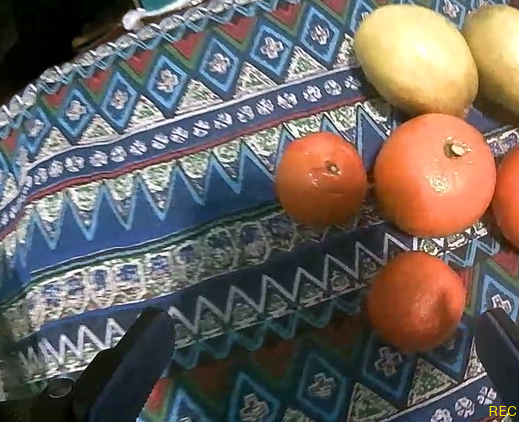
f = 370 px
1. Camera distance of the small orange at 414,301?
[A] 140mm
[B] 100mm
A
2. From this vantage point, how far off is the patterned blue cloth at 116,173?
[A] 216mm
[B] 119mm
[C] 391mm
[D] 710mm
A
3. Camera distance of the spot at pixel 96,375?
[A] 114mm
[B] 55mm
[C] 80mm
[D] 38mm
C
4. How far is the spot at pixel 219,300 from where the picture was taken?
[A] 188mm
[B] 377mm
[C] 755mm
A
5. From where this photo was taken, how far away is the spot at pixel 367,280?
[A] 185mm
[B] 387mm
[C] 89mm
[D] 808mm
A
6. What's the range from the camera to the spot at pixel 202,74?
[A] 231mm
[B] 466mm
A
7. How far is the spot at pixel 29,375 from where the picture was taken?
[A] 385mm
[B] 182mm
B
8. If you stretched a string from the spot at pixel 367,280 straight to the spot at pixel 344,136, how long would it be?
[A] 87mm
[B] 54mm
A
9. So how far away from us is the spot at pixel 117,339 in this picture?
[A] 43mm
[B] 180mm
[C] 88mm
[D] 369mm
B
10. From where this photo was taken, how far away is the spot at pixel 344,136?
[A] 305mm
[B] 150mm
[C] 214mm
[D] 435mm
C
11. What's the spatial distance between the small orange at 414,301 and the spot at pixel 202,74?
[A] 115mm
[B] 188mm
B
